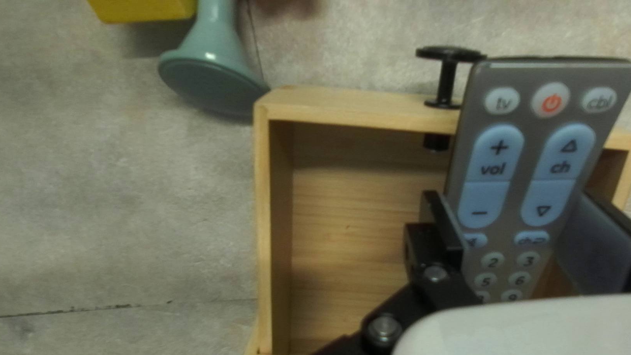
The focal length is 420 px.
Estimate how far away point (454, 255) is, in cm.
11.9
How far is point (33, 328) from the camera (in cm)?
31.7
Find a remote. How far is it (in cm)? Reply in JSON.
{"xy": [543, 102], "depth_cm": 12.4}
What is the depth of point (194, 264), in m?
0.286
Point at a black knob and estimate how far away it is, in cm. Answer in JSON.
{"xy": [452, 56], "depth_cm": 16.7}
